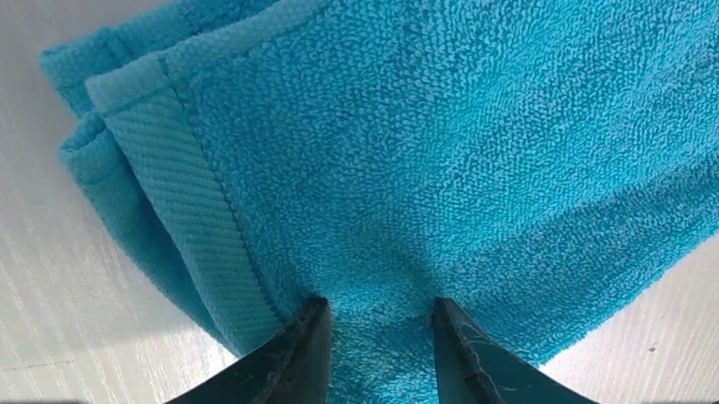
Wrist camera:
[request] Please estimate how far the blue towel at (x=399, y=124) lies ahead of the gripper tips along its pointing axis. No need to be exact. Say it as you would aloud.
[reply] eighteen millimetres
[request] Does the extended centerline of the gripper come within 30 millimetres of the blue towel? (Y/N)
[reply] N
